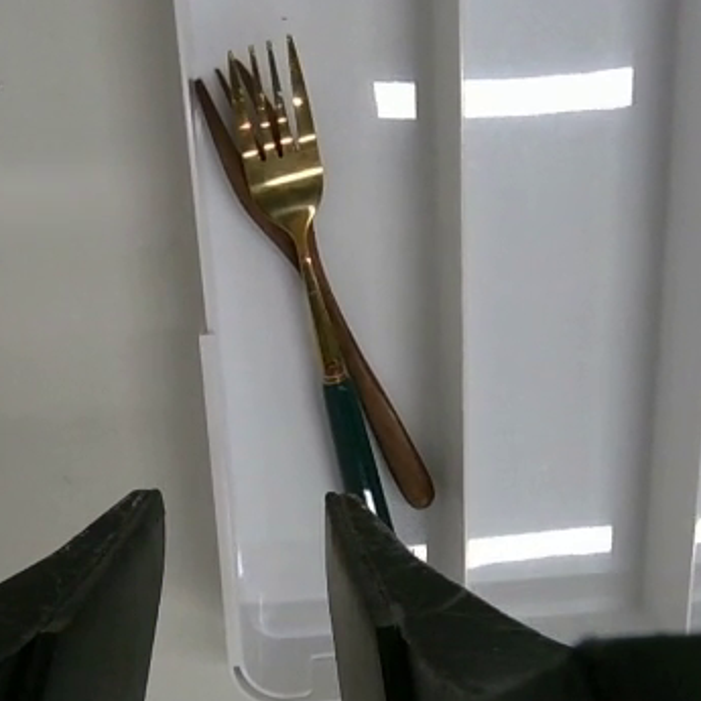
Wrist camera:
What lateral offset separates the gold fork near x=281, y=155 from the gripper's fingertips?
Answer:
10 millimeters to the right
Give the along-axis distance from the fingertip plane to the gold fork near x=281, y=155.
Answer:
142 millimeters
